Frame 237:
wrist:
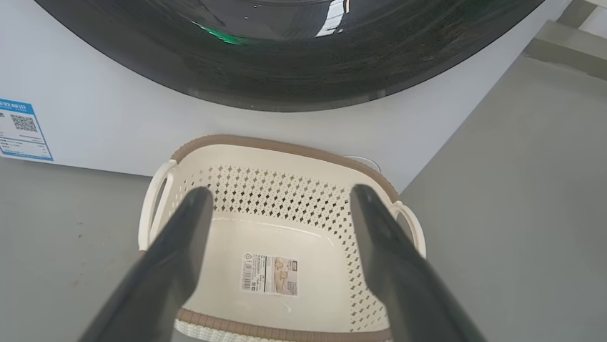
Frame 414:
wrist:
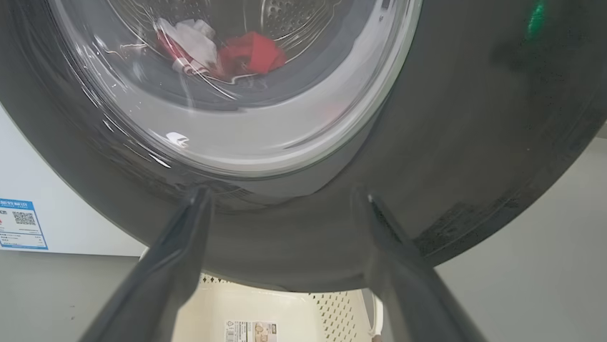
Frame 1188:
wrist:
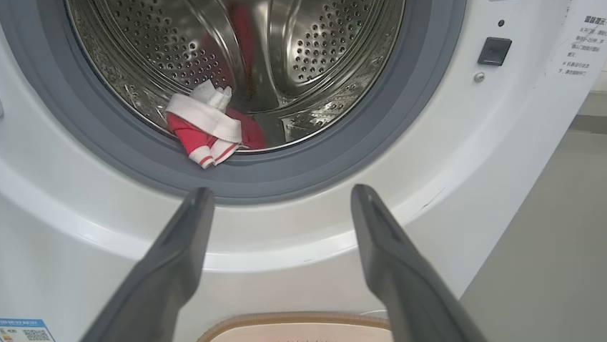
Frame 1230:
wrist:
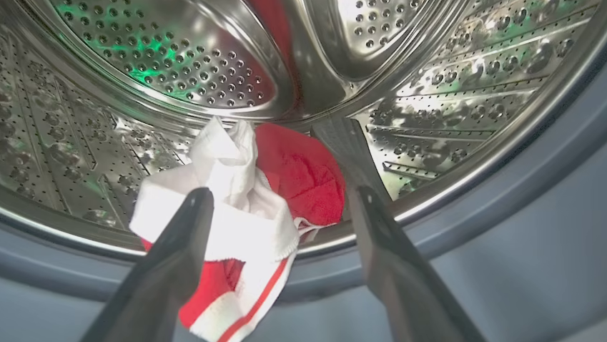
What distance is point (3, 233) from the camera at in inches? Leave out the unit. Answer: 6.2
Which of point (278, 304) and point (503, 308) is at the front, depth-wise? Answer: point (503, 308)
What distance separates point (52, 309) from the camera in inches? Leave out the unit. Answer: 6.2
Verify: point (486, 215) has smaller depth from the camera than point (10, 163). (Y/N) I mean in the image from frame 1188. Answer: N
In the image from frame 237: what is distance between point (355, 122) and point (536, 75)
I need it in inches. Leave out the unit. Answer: 39.6
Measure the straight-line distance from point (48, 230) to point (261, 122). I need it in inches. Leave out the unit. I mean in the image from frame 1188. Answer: 9.4
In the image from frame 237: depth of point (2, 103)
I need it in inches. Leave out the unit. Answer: 14.7
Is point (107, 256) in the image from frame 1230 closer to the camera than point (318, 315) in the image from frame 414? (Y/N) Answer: Y
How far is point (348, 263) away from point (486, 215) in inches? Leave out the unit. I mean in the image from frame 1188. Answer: 6.0
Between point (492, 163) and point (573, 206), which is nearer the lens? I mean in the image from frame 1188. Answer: point (492, 163)
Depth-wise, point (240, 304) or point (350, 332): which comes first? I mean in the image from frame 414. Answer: point (350, 332)
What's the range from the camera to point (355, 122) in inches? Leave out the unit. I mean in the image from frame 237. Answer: 17.0
